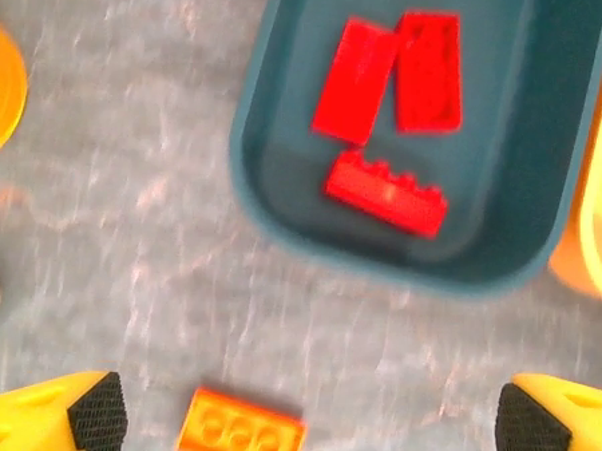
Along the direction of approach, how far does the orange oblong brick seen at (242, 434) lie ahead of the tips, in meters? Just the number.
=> 0.130
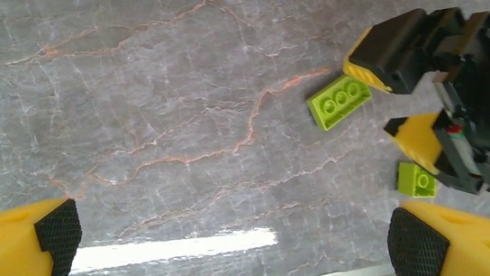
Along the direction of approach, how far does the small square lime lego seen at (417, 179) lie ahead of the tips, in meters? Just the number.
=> 0.209
